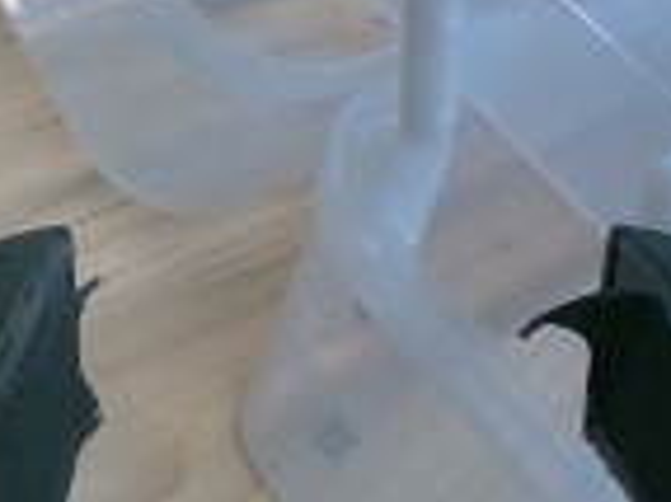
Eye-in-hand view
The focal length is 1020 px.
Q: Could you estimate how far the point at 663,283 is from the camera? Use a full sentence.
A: The point at 663,283 appears at a camera distance of 0.102 metres.
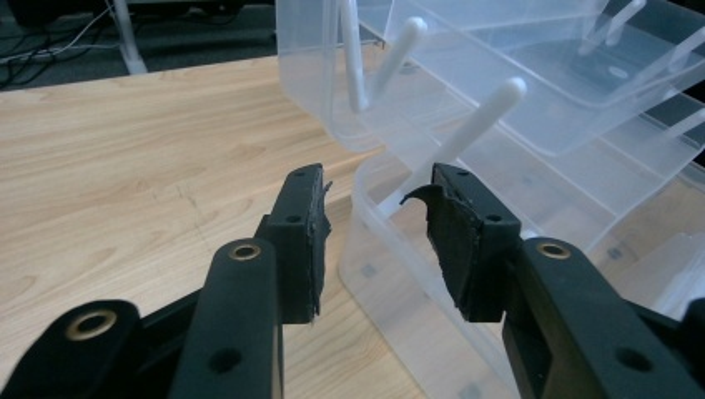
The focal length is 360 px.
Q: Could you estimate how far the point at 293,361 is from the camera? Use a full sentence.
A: The point at 293,361 appears at a camera distance of 0.251 metres.
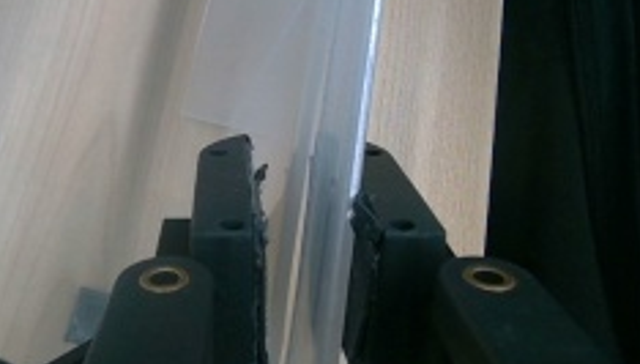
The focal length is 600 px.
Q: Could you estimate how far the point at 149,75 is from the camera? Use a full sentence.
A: The point at 149,75 appears at a camera distance of 0.179 metres.
